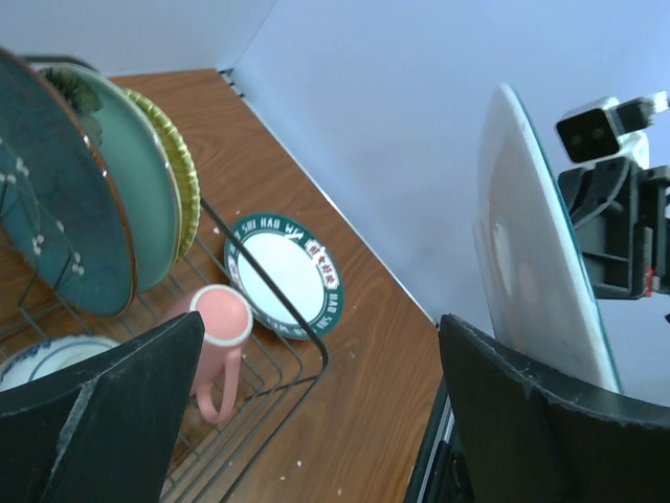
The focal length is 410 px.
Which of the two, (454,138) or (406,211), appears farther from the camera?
(406,211)

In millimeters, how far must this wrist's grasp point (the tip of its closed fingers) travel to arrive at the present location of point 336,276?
498

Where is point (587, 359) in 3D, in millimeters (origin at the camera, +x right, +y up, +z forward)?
(53, -23, 87)

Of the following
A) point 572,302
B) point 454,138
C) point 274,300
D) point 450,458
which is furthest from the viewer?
point 454,138

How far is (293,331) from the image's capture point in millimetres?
533

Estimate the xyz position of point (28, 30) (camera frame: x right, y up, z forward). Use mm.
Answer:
(-339, 242, 437)

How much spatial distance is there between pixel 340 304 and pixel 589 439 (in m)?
0.56

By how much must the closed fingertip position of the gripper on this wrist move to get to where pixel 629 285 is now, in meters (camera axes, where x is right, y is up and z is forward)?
(0.201, 0.004, 0.123)

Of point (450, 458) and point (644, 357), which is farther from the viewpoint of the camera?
point (644, 357)

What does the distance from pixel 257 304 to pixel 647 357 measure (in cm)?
69.1

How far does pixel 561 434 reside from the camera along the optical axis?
0.07 meters

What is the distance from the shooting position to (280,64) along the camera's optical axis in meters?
0.78

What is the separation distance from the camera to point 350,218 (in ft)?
2.81

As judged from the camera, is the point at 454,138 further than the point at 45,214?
Yes

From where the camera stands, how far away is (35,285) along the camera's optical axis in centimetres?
37.9

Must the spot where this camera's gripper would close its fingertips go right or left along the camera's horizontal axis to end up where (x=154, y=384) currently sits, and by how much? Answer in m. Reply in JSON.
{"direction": "left", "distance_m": 0.042}

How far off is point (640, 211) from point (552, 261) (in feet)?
0.81

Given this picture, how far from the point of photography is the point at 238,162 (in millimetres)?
664

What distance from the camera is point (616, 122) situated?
312mm

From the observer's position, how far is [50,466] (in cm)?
7.0

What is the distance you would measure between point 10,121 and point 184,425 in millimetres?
301

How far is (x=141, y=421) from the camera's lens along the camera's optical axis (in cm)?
10.2

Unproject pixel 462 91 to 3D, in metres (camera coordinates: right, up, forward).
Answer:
(0.198, 0.268, 0.668)

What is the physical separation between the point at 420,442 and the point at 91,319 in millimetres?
477

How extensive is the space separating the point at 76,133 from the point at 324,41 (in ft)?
1.91

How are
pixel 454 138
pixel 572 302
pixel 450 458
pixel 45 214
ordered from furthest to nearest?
pixel 454 138 > pixel 450 458 > pixel 45 214 > pixel 572 302

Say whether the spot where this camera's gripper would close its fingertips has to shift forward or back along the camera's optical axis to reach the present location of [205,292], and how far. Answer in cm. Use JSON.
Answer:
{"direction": "forward", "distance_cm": 20.1}
